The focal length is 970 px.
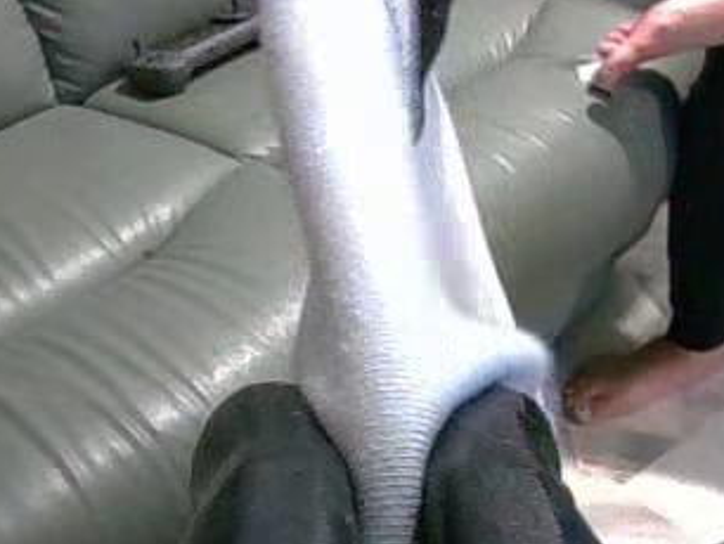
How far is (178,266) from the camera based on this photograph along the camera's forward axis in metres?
0.794

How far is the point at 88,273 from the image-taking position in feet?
2.608

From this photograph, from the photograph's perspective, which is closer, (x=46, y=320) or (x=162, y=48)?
(x=46, y=320)

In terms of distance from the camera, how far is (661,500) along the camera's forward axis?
121.5 centimetres

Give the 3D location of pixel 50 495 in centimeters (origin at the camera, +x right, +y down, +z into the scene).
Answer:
(-19.8, 14.2, 58.8)

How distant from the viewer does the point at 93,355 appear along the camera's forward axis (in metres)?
0.689

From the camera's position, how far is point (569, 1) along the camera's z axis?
122.3 centimetres

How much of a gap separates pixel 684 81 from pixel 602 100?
14.5 centimetres

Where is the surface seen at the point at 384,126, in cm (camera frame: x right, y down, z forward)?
(0.2, -1.3, 9.2)

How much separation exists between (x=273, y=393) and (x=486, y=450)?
0.064ft

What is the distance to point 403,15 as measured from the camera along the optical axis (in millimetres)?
101

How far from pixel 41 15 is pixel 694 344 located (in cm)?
91.8

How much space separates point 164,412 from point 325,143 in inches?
23.28

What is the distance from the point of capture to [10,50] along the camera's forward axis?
1.003m

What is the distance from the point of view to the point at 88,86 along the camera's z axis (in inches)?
42.10

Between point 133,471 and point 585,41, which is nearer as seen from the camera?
point 133,471

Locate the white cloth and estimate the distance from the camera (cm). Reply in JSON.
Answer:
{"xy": [360, 162], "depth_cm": 8.9}

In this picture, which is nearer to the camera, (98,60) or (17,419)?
(17,419)
